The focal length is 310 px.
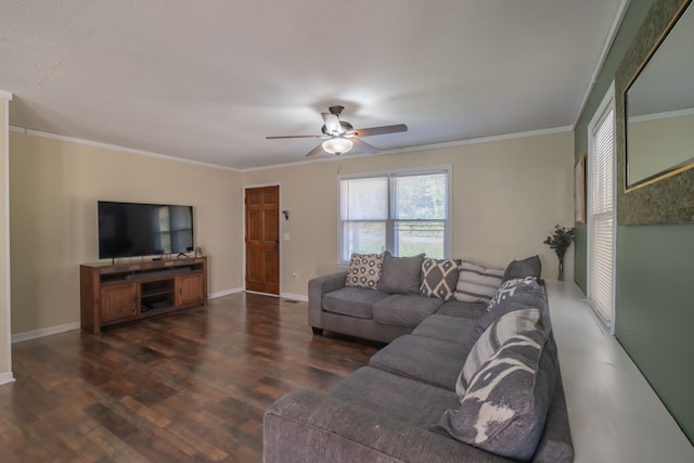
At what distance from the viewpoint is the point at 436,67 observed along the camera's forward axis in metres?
2.20

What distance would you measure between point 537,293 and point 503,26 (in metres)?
1.59

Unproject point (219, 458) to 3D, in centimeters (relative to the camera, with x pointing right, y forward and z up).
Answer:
(-73, 178, -129)

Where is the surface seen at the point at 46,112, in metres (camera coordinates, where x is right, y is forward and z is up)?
(-2.94, 3.06, 1.17)

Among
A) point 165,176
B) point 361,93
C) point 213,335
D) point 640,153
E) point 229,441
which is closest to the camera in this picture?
point 640,153

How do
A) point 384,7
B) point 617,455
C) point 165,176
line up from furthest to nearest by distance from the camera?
point 165,176
point 384,7
point 617,455

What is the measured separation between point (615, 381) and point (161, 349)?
148 inches

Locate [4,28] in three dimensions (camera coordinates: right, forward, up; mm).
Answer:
(-1936, 1770, 1147)

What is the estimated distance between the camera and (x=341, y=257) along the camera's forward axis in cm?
506

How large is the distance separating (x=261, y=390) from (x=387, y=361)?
3.92 ft

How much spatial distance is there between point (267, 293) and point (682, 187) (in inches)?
225

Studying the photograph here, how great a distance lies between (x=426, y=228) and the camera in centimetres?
436

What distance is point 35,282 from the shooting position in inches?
146

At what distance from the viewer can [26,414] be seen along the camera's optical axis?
7.20 feet

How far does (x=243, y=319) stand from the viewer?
4.40 m

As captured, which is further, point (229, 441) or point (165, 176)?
point (165, 176)

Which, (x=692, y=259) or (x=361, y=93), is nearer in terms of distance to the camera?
(x=692, y=259)

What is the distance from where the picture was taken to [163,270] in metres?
4.59

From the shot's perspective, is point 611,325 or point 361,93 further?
point 361,93

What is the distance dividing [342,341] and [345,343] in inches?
3.0

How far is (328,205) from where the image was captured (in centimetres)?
518

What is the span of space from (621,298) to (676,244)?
696 mm

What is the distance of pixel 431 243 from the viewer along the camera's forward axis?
4344mm
